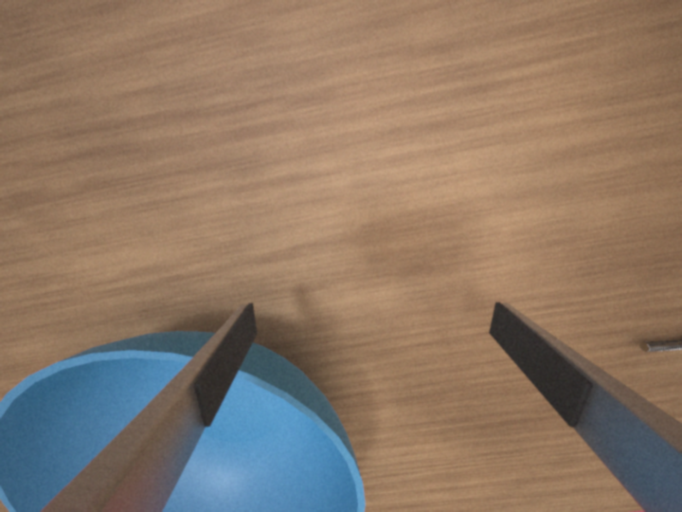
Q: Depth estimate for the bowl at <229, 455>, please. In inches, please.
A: 6.5 inches
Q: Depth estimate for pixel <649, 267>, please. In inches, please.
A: 5.0 inches
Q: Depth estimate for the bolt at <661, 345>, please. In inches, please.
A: 5.2 inches
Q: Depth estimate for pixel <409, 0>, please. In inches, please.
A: 3.7 inches
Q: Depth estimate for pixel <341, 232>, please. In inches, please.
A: 4.8 inches
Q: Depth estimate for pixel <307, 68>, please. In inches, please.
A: 4.0 inches
